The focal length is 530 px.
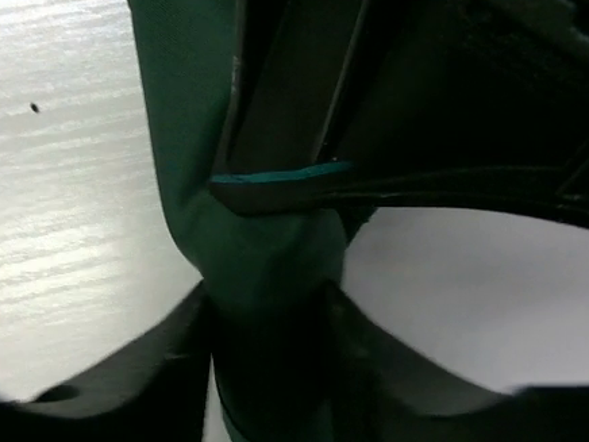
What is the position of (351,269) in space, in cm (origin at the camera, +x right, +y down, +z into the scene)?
(1.8, 1.5, 16.5)

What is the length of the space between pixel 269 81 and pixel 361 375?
0.194 feet

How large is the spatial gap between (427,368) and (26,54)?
127 millimetres

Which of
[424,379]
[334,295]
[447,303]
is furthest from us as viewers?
[447,303]

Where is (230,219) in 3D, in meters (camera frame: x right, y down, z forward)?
(-0.016, 0.000, 0.129)

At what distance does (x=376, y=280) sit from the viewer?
6.58 inches

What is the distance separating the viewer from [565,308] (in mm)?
182

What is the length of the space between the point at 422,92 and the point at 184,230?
0.072m

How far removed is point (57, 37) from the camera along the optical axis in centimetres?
13.8

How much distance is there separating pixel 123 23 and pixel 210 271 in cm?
7.1

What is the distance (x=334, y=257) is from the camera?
0.134 m

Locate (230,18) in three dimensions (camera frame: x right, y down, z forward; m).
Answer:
(-0.014, -0.045, 0.116)

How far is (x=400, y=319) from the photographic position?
0.561 ft

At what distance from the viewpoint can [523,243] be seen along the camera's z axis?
0.175 meters

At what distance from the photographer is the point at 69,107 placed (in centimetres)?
14.1

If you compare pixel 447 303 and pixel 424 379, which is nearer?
pixel 424 379

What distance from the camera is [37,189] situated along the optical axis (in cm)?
14.3

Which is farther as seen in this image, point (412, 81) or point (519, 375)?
point (519, 375)

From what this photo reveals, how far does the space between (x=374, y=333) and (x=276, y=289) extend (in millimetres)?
31

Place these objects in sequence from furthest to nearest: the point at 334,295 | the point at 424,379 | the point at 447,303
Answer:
the point at 447,303 → the point at 334,295 → the point at 424,379

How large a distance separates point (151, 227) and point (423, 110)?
0.297 feet

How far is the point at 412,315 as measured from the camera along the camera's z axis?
172 mm

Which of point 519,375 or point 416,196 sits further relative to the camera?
point 519,375
